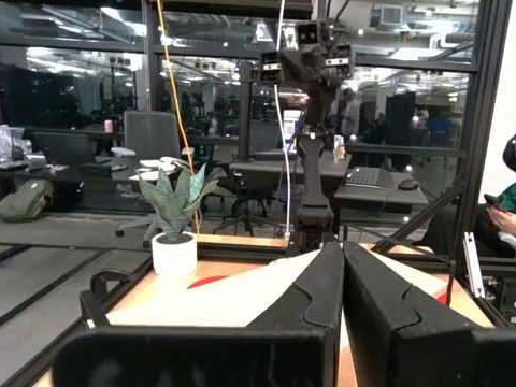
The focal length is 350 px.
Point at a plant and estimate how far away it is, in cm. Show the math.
Position in the image: (174, 203)
Opposite edges: (155, 209), (214, 180)
Size in the image = √((214 − 155)² + (209 − 180)²) = 66 px
True size ≈ 15.6 cm
Distance = focal length × true size ÷ size in the image = 350 × 15.6 ÷ 66 = 82.7 cm
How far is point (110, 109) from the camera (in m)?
3.642
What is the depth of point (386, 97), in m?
3.494
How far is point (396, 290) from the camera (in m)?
0.071
